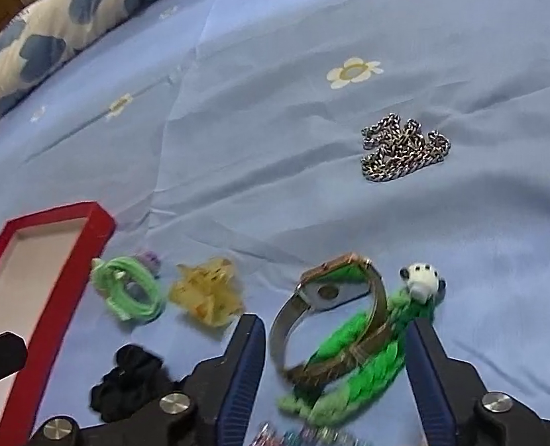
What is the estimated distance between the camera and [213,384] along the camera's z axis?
0.288ft

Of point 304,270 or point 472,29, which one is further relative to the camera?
point 472,29

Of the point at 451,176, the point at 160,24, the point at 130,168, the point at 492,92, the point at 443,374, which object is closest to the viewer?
the point at 443,374

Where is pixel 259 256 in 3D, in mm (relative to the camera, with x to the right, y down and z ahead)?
(-9, 20, 240)

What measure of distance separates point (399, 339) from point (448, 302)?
3.1cm

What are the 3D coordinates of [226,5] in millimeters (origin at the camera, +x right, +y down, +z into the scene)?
(-83, -330, 560)

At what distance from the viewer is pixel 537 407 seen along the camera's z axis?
0.395ft

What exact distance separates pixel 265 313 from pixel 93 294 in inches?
6.28

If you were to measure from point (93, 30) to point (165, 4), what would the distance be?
203 mm

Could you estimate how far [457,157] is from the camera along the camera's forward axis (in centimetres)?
22.0

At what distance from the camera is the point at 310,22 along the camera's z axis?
1.321ft

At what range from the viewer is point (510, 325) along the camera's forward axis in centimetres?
14.9

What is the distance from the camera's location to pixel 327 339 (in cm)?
18.1

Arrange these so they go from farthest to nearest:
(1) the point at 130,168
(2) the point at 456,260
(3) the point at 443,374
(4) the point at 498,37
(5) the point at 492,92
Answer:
1. (1) the point at 130,168
2. (4) the point at 498,37
3. (5) the point at 492,92
4. (2) the point at 456,260
5. (3) the point at 443,374

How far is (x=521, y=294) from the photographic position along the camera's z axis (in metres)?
0.155

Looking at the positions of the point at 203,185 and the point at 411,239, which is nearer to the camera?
the point at 411,239

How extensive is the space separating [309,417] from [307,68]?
290mm

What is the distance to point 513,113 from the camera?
219 millimetres

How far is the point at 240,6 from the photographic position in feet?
1.733

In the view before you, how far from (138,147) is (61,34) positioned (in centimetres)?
65.4

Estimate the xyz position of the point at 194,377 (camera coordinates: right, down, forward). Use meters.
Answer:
(-0.020, 0.037, 0.092)

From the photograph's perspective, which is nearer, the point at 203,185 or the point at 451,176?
the point at 451,176

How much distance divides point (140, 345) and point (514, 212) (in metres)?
0.218
